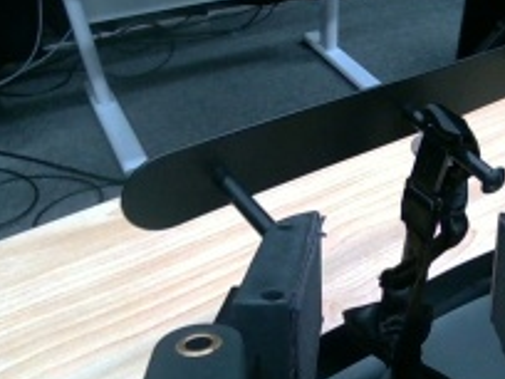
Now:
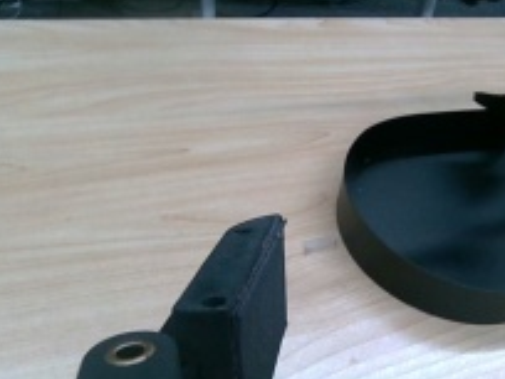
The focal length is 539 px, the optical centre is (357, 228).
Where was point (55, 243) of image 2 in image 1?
out of view
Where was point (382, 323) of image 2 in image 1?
out of view
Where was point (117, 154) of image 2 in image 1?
out of view
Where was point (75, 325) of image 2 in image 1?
out of view
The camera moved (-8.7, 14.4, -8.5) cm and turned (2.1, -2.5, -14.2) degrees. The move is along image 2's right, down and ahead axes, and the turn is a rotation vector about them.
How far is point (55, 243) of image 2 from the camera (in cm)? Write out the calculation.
In image 1: out of view, so can't triangulate
Depth by eye ≈ 27.5 cm
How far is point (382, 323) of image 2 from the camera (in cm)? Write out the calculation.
In image 1: out of view, so can't triangulate
Depth by eye ≈ 28.0 cm
